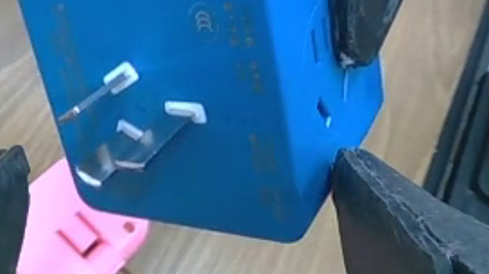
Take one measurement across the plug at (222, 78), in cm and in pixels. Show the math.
Physical span ≈ 6.2 cm
Opposite edges: (59, 129), (333, 44)
Apparent span = √((333 − 59)² + (129 − 44)²) = 287 px
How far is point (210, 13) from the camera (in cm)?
12.7
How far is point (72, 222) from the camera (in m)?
0.323
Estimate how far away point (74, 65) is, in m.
0.149
